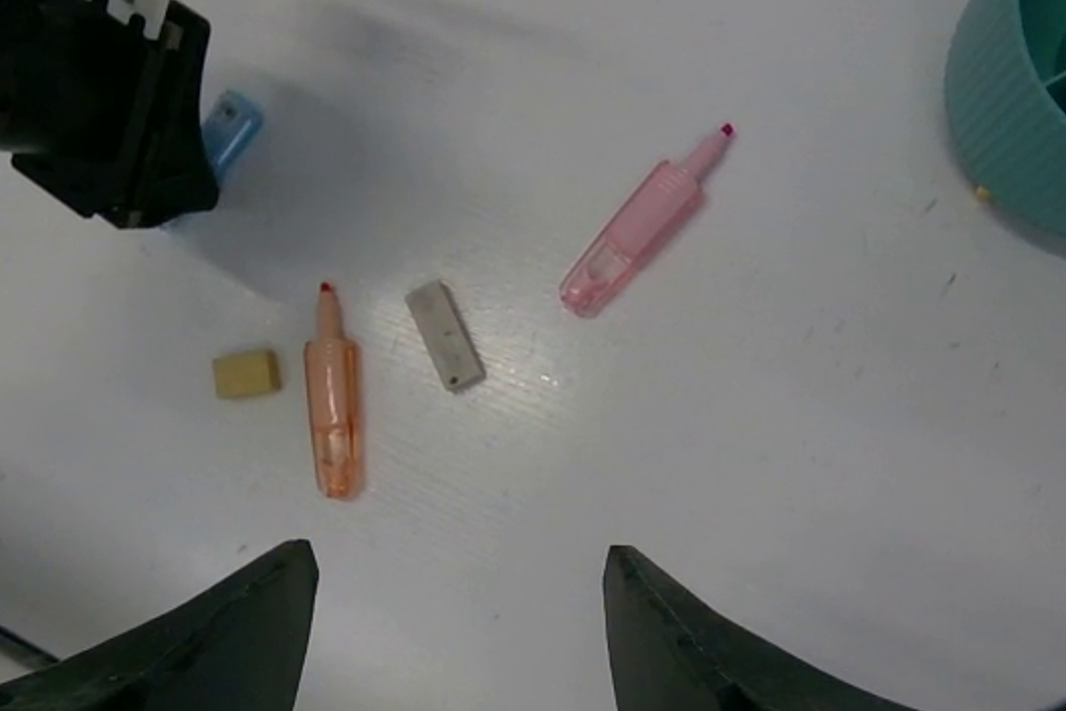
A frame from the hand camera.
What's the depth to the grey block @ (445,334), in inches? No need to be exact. 16 inches
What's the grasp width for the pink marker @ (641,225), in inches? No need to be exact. 1 inch
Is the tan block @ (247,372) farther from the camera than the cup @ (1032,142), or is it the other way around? The tan block
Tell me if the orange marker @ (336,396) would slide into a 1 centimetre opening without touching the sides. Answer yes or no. No
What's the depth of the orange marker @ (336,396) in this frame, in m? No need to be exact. 0.41 metres
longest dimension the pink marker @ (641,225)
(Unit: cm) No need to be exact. 12 centimetres
